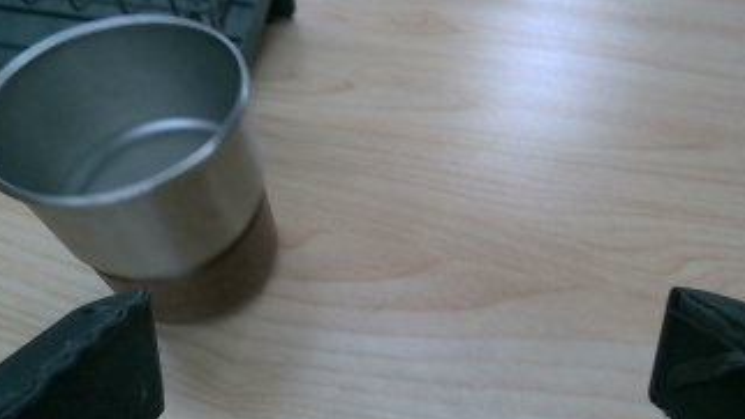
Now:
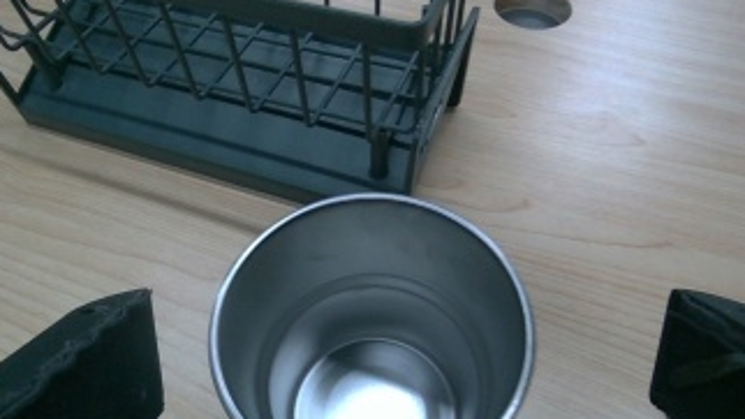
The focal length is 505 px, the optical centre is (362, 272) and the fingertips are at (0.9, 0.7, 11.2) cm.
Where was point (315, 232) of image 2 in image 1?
[94, 62]
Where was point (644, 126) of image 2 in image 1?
[462, 18]
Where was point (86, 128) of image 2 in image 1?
out of view
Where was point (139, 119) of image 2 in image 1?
out of view
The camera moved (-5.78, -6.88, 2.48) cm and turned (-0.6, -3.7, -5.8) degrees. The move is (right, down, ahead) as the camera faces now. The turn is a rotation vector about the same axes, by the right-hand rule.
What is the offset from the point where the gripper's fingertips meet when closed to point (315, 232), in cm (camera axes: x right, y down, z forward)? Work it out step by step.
Match in image 1: (94, 62)
Lens distortion: small
Without the rotation = (94, 62) rotated by (0.6, 3.7, 5.8) degrees = (155, 38)
Shift in y = 38 − 232 = -194 px
Pixels from centre = 38 − 272 = -234 px
Depth = (focal length × move down − pixels from centre × move ahead) / shift = (505 × (-6.88) − (-234) × 2.48) / (-194) = (-3474.4 − (-580.32)) / (-194) = -2894.08 / (-194) = 14.9 cm
Right of the camera = (x − centre x) × depth / focal length = (315 − 362) × 14.9 / 505 = -1.4 cm
Down from the camera = (y − centre y) × depth / focal length = (232 − 272) × 14.9 / 505 = -1.2 cm
Offset = (right, down, depth) − fingertips = (-1.4, -1.2, 14.9) − (0.9, 0.7, 11.2) = (-2.3, -1.9, 3.7) cm
If I closed now, would that point be between the fingertips? no
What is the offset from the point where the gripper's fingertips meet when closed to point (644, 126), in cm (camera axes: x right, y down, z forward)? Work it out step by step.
Match in image 1: (462, 18)
Lens distortion: small
Without the rotation = (462, 18) rotated by (0.6, 3.7, 5.8) degrees = (523, 20)
Shift in x = 523 − 644 = -121 px
Pixels from centre = 523 − 362 = 161 px
Depth = (focal length × move right − pixels from centre × move ahead) / shift = (505 × (-5.78) − 161 × 2.48) / (-121) = (-2918.9 − 399.28) / (-121) = -3318.18 / (-121) = 27.4 cm
Right of the camera ≈ 15.5 cm
Down from the camera ≈ -8.0 cm
Offset = (right, down, depth) − fingertips = (15.5, -8.0, 27.4) − (0.9, 0.7, 11.2) = (14.6, -8.7, 16.2) cm
If I closed now, would that point be between the fingertips? no
